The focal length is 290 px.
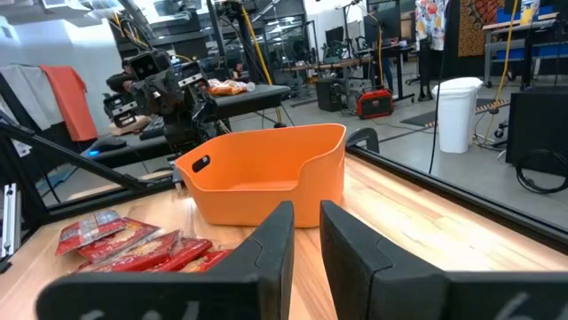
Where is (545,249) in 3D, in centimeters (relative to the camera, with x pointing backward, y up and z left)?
(-32.2, -10.0, -29.8)

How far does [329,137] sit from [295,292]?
282 millimetres

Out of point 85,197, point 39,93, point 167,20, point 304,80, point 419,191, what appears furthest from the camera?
point 304,80

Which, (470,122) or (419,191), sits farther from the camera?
(470,122)

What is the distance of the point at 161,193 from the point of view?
69.3cm

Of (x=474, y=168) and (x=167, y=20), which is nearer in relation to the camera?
(x=474, y=168)

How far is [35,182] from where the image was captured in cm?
62.9

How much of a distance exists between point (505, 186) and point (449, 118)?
2.477 ft

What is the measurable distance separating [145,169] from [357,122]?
10.636 ft

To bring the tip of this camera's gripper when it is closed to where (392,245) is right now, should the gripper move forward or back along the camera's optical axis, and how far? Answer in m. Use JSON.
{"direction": "back", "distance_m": 0.039}

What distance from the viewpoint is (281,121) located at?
4.664ft

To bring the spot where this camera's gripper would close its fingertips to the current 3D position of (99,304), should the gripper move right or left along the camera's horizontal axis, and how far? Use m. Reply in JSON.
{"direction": "left", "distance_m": 0.033}

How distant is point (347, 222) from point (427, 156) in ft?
8.98

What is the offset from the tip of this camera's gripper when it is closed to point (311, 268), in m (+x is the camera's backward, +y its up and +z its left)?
(-0.252, -0.116, -0.026)

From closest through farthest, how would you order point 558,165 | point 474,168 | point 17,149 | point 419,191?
point 419,191 < point 17,149 < point 558,165 < point 474,168

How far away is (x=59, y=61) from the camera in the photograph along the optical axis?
3.86 metres

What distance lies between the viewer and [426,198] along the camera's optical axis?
1.509ft

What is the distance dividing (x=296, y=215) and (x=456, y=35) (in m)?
5.08

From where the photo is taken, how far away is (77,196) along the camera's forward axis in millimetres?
760

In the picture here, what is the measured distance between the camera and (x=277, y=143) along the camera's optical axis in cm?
57.7

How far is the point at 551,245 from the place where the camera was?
325 millimetres

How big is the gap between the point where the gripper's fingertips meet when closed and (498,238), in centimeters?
35.8

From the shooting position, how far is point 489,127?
2.53 metres

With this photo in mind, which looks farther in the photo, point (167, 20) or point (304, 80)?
point (304, 80)

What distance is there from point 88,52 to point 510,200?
5.18m

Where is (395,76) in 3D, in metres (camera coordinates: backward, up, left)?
(-4.369, 1.287, -1.728)

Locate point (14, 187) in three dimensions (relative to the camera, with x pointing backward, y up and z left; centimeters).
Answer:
(-58.7, -5.3, 55.3)
